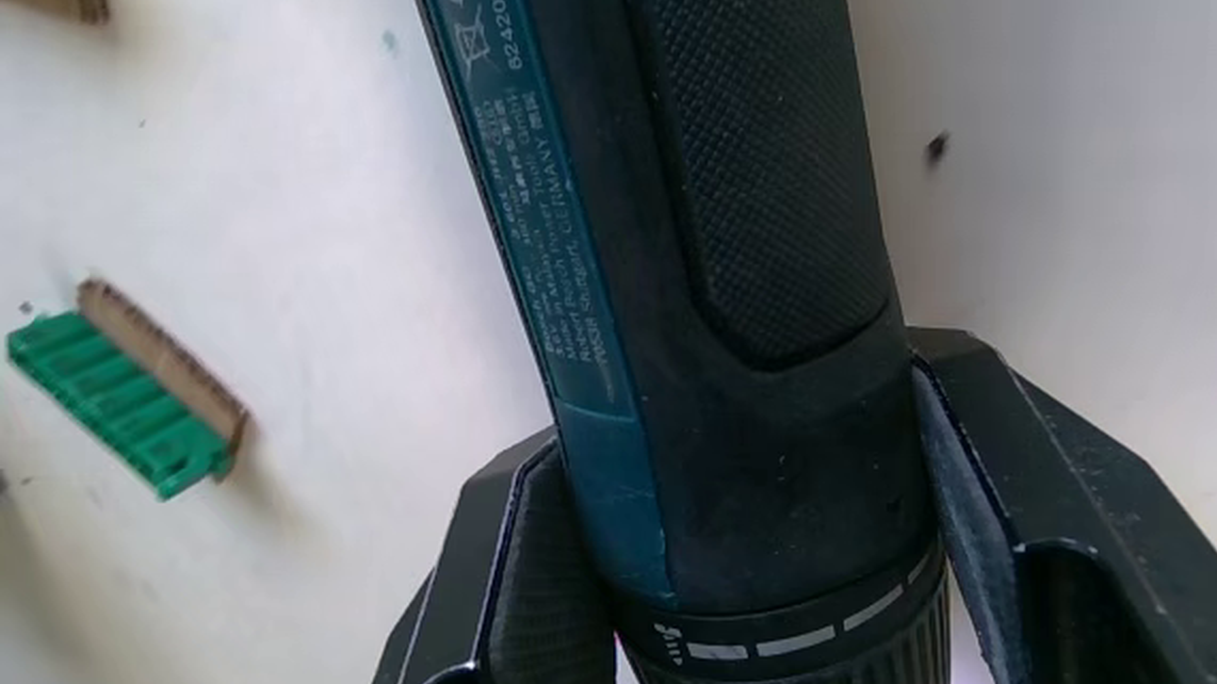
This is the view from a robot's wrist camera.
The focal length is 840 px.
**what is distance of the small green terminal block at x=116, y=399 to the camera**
I'd estimate 15.6cm.

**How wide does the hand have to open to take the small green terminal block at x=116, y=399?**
Probably around 1.4cm.

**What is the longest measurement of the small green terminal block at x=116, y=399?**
It measures roughly 4.2cm.

